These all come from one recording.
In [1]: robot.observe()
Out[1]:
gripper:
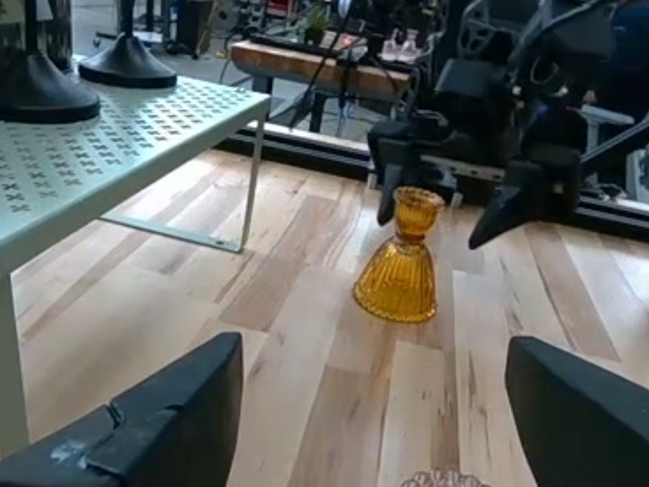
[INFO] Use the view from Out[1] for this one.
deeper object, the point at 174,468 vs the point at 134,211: The point at 134,211.
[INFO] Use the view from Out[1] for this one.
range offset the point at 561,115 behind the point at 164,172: 14 cm.
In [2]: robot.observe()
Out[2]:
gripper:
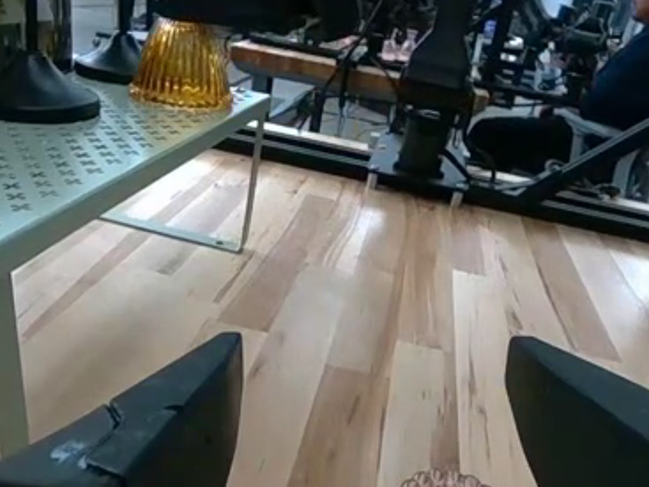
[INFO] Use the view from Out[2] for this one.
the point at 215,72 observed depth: 40 cm.
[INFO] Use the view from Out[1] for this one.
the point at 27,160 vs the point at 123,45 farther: The point at 123,45.
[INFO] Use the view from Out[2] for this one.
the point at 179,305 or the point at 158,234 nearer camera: The point at 179,305.
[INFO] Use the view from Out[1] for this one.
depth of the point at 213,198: 63 cm.
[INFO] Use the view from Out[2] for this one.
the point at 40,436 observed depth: 30 cm.
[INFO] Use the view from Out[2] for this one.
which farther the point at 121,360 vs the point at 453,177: The point at 453,177.
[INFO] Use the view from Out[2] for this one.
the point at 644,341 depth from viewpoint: 50 cm.
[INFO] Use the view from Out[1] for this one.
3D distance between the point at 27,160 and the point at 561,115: 38 cm.
